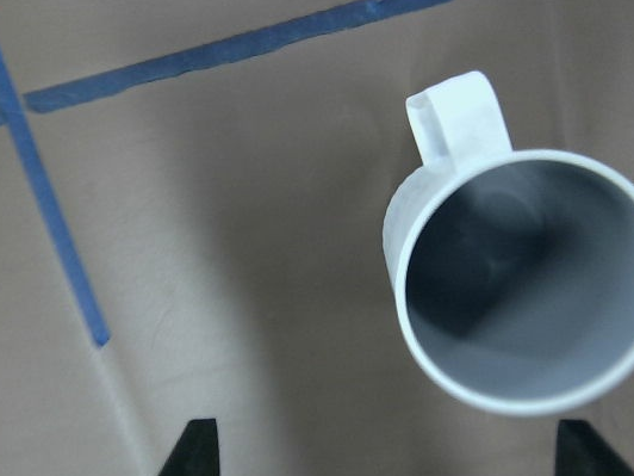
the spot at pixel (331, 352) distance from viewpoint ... 30 cm.
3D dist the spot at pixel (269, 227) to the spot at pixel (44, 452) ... 19 cm.
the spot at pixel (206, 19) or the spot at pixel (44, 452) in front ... The spot at pixel (206, 19).
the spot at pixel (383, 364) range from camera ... 30 cm.
